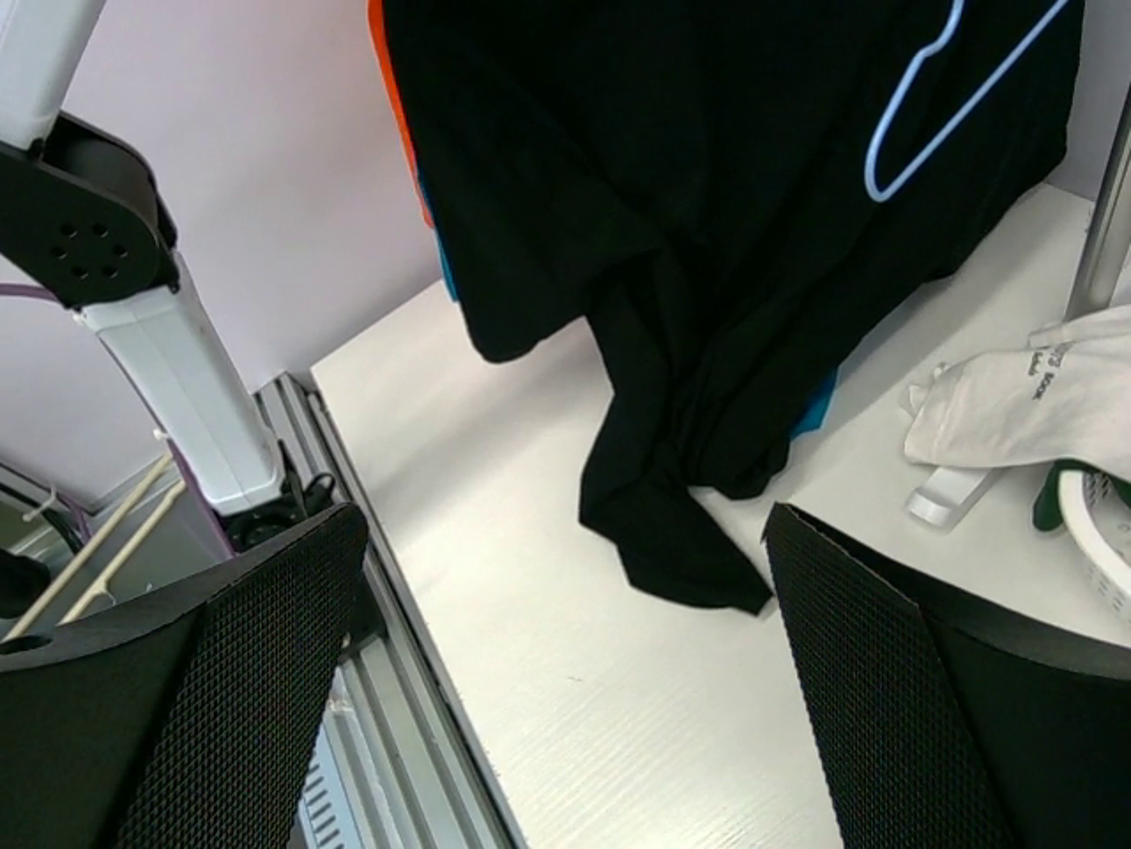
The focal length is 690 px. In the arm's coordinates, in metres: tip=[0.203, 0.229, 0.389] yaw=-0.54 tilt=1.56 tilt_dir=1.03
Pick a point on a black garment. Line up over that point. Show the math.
Black garment: at (642, 167)
Going straight down, the gripper lands at: (763, 812)
Offset right in the image ≈ 0.005 m, after correcting for the viewing angle (in raw pixels, the point is left of the landing spot)
Offset up in the image ≈ 0.369 m
Image right, in the arm's axes = (cos(yaw), sin(yaw)) = (cos(-0.54), sin(-0.54)) = (0.858, -0.514)
Image up, in the arm's axes = (-sin(yaw), cos(yaw)) = (0.514, 0.858)
Move = offset right × image right + offset up × image up = 0.005 × (0.858, -0.514) + 0.369 × (0.514, 0.858) = (0.194, 0.314) m
Goal = tip + move = (0.203, 0.229) + (0.194, 0.314) = (0.397, 0.543) m
Distance to move = √(0.194² + 0.314²) = 0.369 m
Lined up to begin with (within 0.02 m)? 0.369 ≥ 0.02, so no
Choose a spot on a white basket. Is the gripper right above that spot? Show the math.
White basket: at (1085, 504)
Going straight down, the gripper lands at: (763, 812)
Offset right in the image ≈ 0.218 m
Offset up in the image ≈ 0.134 m
Image right, in the arm's axes = (cos(yaw), sin(yaw)) = (cos(-0.54), sin(-0.54)) = (0.858, -0.514)
Image up, in the arm's axes = (-sin(yaw), cos(yaw)) = (0.514, 0.858)
Move = offset right × image right + offset up × image up = 0.218 × (0.858, -0.514) + 0.134 × (0.514, 0.858) = (0.256, 0.003) m
Goal = tip + move = (0.203, 0.229) + (0.256, 0.003) = (0.459, 0.232) m
Distance to move = √(0.256² + 0.003²) = 0.256 m
Lined up (within 0.02 m)? 0.256 ≥ 0.02, so no
